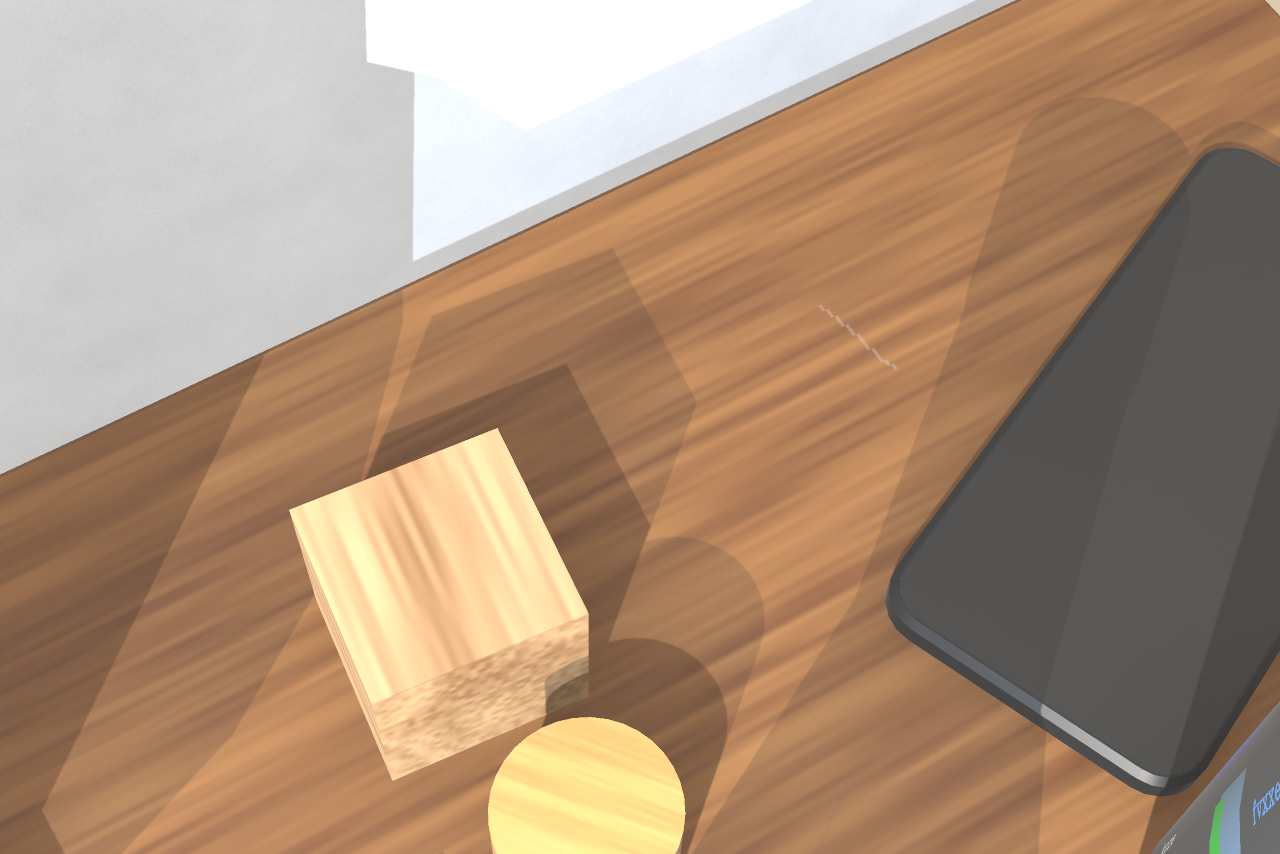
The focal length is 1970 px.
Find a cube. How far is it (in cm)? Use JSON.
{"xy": [445, 602], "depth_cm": 34.2}
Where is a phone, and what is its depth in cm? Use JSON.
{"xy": [1131, 503], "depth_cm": 39.0}
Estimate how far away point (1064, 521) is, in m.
0.388
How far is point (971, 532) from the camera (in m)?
0.386
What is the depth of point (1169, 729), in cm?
36.7
